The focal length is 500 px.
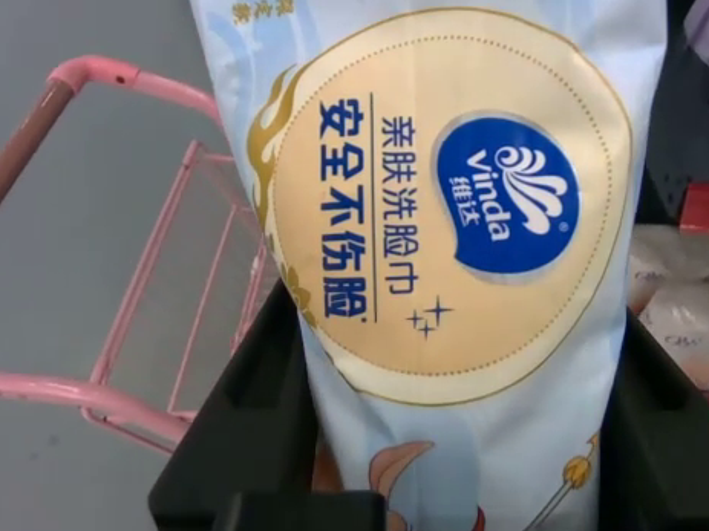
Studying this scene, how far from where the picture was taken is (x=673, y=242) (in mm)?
657

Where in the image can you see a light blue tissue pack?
[464,193]

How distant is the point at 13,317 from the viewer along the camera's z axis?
1.452m

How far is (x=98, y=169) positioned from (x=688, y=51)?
67.08 inches

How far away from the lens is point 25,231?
1.610 metres

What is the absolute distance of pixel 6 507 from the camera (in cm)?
114.9

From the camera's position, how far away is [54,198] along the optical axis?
167.6 cm

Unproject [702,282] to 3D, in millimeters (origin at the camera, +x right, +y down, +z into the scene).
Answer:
(465, 22, 641)

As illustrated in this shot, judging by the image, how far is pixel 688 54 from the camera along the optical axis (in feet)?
1.565

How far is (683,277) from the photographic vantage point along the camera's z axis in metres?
0.639

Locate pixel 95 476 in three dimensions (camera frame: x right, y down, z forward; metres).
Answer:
(-0.563, 0.464, 1.157)

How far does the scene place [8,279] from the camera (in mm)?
1522
